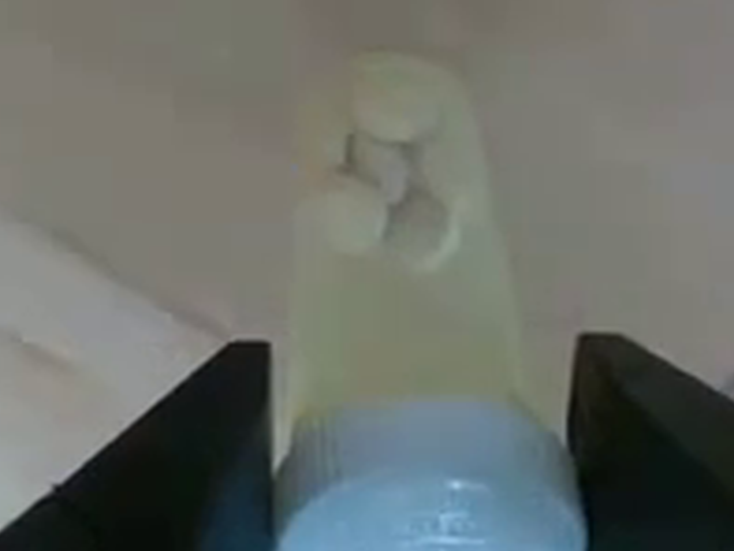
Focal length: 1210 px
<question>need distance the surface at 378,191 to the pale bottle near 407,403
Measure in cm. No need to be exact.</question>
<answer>Approximately 2 centimeters.</answer>
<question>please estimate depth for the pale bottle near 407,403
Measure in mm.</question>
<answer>Approximately 99 millimeters.</answer>
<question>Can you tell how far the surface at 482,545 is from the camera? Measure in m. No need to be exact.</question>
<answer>Approximately 0.10 meters.</answer>
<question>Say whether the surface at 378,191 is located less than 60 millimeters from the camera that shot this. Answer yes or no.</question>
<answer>No.</answer>
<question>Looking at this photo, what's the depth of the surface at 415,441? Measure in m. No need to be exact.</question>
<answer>Approximately 0.10 meters.</answer>
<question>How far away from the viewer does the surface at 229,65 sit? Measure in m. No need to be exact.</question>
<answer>Approximately 0.15 meters.</answer>
